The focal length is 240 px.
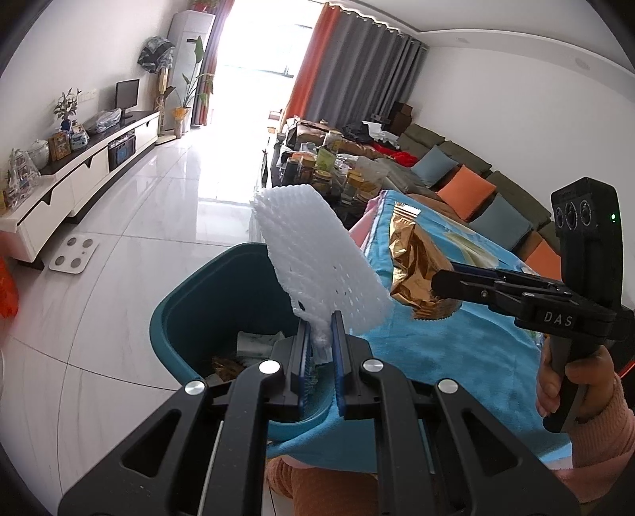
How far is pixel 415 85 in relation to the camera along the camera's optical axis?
8.654 feet

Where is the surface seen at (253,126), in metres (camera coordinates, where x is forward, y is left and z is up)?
(3.093, 0.945, 1.892)

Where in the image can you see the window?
(253, 47)

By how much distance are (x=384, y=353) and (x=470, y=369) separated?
89 mm

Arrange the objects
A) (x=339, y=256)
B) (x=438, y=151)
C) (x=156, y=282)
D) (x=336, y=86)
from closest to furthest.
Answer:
(x=339, y=256) < (x=156, y=282) < (x=438, y=151) < (x=336, y=86)

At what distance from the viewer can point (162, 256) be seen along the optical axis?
3.154 ft

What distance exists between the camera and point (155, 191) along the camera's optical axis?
1.320m

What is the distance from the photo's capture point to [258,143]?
2.586 meters

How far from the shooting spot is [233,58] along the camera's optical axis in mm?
2296

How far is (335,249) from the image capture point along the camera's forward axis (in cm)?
14.9

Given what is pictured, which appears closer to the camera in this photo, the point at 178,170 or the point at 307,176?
the point at 307,176

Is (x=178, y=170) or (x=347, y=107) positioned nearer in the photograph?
(x=178, y=170)

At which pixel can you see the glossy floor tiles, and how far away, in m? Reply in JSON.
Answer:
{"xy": [151, 222], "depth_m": 1.095}

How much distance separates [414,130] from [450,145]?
61.0 cm

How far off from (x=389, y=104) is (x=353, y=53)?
0.893 metres

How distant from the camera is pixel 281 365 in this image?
79mm

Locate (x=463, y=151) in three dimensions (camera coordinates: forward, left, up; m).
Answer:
(1.817, -1.340, 0.985)

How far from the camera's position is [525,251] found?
3.715 feet

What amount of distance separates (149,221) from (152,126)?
4.292 ft
